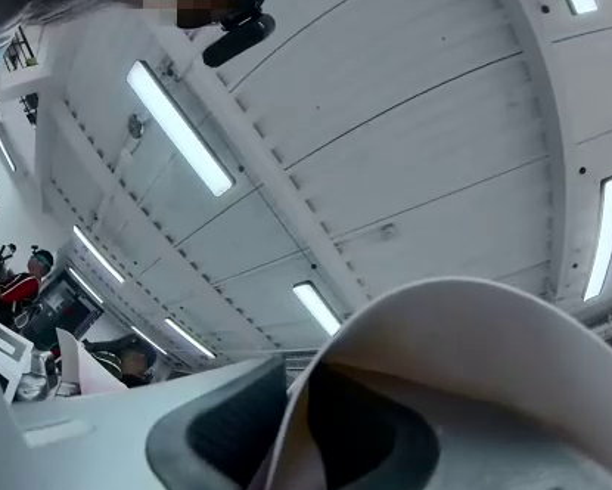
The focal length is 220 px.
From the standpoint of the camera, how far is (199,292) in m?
2.94

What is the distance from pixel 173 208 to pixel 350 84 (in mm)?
2054

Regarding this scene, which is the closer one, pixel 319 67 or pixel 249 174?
pixel 319 67

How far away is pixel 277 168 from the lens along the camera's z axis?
1602 millimetres

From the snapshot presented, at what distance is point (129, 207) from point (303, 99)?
2.48 metres

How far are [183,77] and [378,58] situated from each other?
50.65 inches

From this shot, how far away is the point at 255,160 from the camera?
1516 millimetres

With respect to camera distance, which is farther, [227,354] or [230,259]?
[227,354]

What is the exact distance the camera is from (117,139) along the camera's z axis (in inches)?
71.80

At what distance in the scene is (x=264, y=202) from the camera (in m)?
1.85

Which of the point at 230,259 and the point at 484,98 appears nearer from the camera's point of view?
the point at 484,98

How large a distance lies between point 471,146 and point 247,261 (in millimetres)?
2205

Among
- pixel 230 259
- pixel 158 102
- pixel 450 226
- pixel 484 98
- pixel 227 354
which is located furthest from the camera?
pixel 227 354

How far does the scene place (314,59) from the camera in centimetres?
114.7

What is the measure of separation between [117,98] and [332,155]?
2161 mm

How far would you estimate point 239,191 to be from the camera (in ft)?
6.04

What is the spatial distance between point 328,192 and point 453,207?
92.9 cm

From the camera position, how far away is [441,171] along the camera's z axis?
133.4cm

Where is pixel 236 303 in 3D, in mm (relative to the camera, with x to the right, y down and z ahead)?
(-942, 793, 2893)

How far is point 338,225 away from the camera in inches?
70.66

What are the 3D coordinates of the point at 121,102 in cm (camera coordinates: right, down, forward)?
(-175.4, -138.7, 155.5)

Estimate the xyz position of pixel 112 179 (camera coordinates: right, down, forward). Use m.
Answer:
(-2.320, -0.811, 2.125)

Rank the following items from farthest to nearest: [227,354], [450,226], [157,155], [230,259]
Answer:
[227,354] > [230,259] > [157,155] > [450,226]
